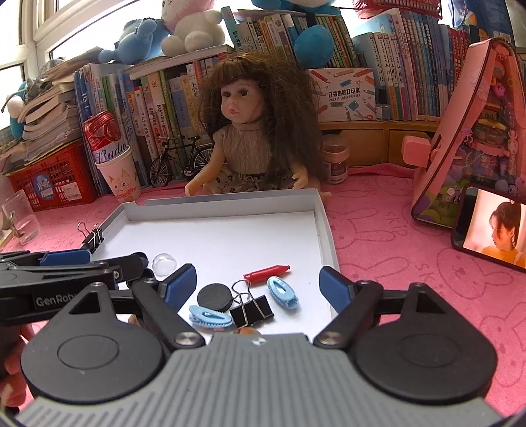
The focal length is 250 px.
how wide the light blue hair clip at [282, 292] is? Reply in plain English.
The light blue hair clip at [282, 292] has a width of 1.7 centimetres.

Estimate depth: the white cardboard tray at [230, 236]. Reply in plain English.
Relative to the camera, the white cardboard tray at [230, 236] sits at a depth of 29.6 centimetres.

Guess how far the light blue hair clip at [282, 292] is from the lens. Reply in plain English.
The light blue hair clip at [282, 292] sits 20.6 centimetres from the camera.

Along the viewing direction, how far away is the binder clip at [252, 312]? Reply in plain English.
The binder clip at [252, 312] lies at roughly 18.8 centimetres from the camera.

